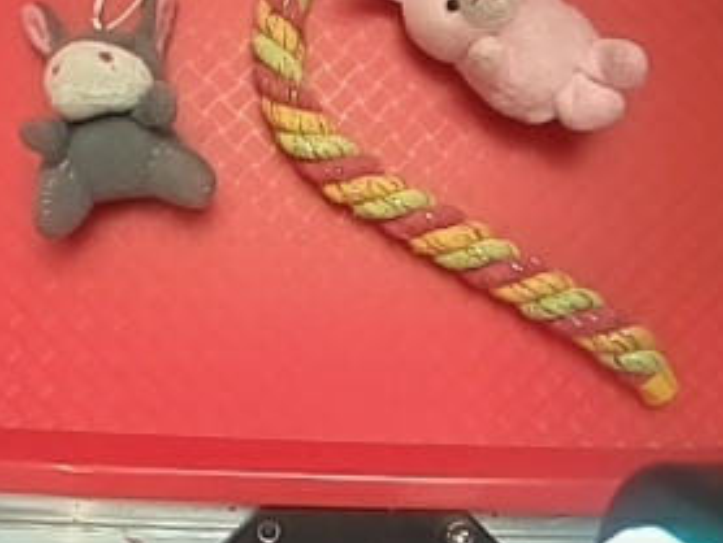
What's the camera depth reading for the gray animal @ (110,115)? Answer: 25.2 centimetres
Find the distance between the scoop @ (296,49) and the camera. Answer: not found
